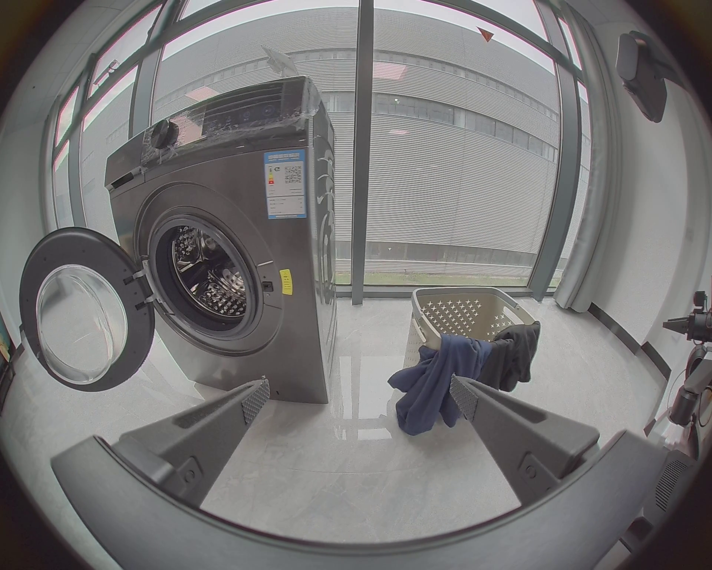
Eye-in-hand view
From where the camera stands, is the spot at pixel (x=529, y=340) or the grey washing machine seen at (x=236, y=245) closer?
The grey washing machine seen at (x=236, y=245).
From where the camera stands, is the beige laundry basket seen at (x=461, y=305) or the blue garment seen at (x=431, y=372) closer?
The blue garment.
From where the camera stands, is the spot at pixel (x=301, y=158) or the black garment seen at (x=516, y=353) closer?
The spot at pixel (x=301, y=158).
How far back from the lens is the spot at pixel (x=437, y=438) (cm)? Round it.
48 cm.
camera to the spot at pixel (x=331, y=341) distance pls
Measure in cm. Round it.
69 cm.
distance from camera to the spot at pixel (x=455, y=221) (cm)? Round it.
110 cm.
